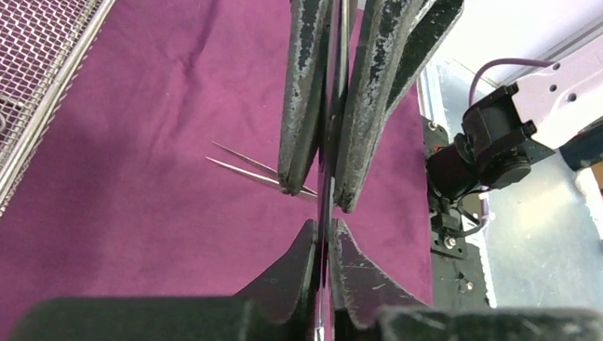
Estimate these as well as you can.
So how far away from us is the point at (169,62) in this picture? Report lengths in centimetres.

36.6

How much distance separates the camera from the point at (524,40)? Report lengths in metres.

0.684

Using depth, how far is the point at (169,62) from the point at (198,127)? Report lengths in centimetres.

6.8

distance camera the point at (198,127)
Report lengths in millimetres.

351

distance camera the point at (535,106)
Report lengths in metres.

0.371

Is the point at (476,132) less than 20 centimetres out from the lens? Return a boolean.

false

